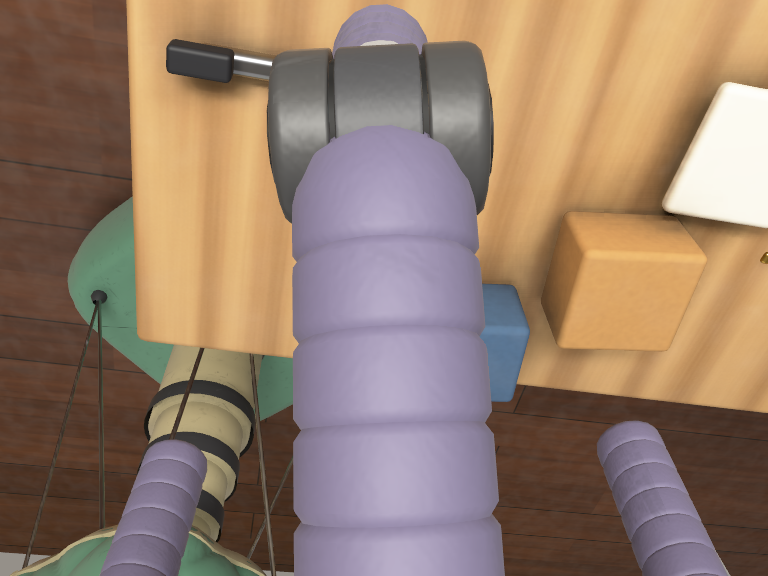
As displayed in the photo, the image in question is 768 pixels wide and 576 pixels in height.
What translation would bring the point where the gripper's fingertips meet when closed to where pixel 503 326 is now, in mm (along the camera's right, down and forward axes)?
(77, 14, 307)

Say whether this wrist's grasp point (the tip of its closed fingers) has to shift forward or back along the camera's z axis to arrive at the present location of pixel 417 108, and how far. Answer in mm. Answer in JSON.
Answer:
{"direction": "back", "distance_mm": 86}

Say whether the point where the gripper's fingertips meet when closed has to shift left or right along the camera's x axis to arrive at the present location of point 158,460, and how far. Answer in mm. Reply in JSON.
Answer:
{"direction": "left", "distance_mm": 50}

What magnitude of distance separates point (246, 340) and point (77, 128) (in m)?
0.918

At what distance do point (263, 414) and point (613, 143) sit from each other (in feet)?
3.689

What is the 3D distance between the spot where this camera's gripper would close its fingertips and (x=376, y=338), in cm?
9.2

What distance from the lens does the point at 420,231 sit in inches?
1.71

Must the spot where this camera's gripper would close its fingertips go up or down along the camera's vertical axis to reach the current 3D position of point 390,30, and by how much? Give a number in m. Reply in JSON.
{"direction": "up", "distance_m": 0.043}

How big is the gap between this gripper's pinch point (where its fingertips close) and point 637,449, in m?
0.054

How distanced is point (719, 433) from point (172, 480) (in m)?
1.957

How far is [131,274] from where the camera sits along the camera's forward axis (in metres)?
1.183

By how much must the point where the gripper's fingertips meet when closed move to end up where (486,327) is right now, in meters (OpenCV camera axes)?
(0.065, 0.014, 0.305)

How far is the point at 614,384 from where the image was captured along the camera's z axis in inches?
21.58

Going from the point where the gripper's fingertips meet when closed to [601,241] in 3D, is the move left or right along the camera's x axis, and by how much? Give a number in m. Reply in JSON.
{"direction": "right", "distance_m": 0.134}

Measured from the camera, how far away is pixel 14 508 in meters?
1.879

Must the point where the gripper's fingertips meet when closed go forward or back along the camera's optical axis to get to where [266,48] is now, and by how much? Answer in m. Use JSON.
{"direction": "forward", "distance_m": 0.244}

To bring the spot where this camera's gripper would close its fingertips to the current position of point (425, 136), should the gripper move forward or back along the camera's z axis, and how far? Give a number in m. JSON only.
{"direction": "back", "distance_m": 0.086}

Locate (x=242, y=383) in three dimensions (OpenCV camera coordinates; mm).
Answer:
(-234, 158, 1096)

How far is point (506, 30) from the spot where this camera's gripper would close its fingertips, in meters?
0.298

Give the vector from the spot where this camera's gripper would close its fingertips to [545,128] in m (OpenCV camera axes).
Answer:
(0.098, -0.111, 0.279)
